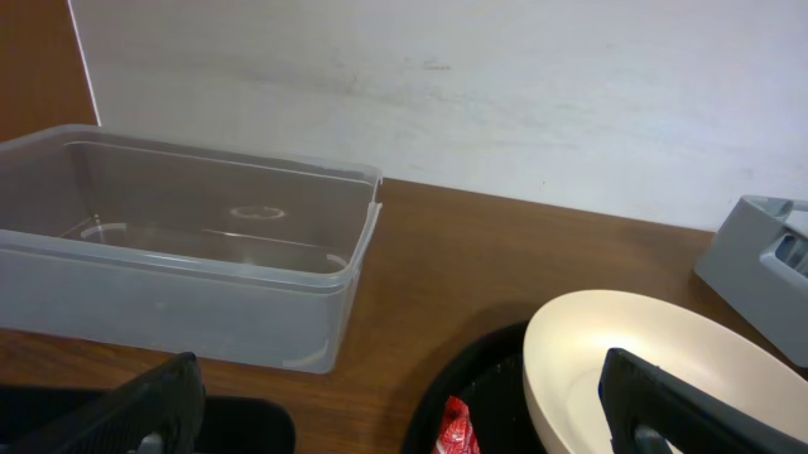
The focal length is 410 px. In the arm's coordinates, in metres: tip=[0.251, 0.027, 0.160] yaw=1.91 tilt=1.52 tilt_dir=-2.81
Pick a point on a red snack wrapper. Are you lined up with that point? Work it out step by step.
Red snack wrapper: at (461, 430)
Going straight down, the gripper lands: below the image
Offset right in the image ~ 0.052 m
Offset up in the image ~ 0.084 m
Image right, in the arm's axes = (cos(yaw), sin(yaw)) = (cos(1.91), sin(1.91)) = (-0.333, 0.943)
Image up, in the arm's axes = (-sin(yaw), cos(yaw)) = (-0.943, -0.333)
Move = offset right * image right + offset up * image up = 0.052 * (-0.333, 0.943) + 0.084 * (-0.943, -0.333) = (-0.097, 0.021) m
Target = tip + move = (0.251, 0.027) + (-0.097, 0.021) = (0.154, 0.048) m
Length of the move = sqrt((-0.097)**2 + 0.021**2) = 0.099 m
Lined up (within 0.02 m)? 0.099 >= 0.02, so no
